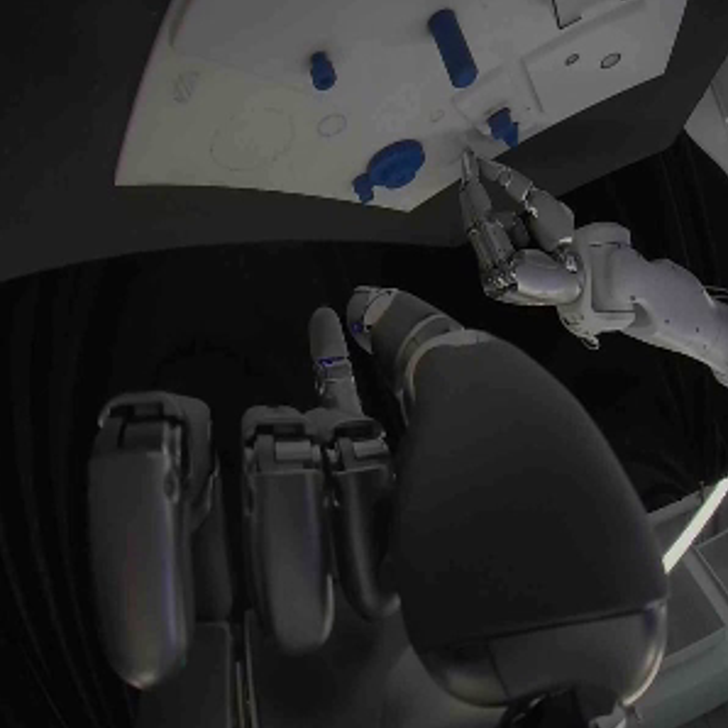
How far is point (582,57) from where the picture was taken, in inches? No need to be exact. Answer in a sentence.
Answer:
Point (582,57) lies at roughly 8 in from the camera.
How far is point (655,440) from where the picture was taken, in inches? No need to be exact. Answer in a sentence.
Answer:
Point (655,440) lies at roughly 34 in from the camera.
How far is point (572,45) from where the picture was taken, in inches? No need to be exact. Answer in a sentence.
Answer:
Point (572,45) lies at roughly 7 in from the camera.
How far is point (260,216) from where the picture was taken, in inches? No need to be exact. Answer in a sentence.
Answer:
Point (260,216) lies at roughly 13 in from the camera.
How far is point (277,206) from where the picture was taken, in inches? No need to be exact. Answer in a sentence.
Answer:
Point (277,206) lies at roughly 13 in from the camera.
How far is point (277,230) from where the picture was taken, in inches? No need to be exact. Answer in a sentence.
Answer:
Point (277,230) lies at roughly 15 in from the camera.
